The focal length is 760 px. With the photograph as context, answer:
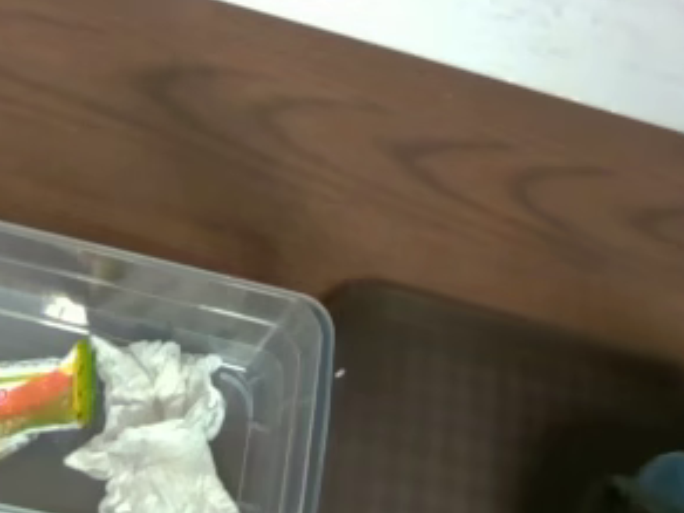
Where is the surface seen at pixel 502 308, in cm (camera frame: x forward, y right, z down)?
(55.7, 11.0, 3.6)

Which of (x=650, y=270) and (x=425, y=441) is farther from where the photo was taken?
(x=650, y=270)

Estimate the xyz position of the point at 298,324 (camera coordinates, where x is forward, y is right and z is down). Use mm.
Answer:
(399, -24, 35)

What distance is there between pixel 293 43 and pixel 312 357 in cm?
31.8

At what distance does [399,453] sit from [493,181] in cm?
23.5

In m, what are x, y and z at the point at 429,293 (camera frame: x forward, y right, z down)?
(0.543, 0.059, 0.026)

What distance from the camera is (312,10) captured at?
614 mm

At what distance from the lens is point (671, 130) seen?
701 millimetres

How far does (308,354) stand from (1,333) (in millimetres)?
185

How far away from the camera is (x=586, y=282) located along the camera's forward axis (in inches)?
23.30

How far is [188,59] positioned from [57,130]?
120 millimetres

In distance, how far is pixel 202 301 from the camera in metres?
0.402

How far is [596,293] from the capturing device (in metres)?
0.590

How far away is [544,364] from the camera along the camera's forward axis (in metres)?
0.543

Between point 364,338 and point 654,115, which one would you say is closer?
point 364,338

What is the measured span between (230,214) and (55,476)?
21.1 centimetres

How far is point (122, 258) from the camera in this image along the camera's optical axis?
36.8 cm

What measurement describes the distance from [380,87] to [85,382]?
34.2cm

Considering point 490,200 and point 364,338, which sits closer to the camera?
point 364,338

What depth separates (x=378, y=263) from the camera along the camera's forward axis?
54.1 cm

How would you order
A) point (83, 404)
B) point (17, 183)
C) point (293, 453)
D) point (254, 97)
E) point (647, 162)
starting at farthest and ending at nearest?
point (647, 162) → point (254, 97) → point (17, 183) → point (83, 404) → point (293, 453)

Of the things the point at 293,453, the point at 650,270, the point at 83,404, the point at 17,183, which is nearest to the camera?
the point at 293,453

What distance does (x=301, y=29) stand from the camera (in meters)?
0.621
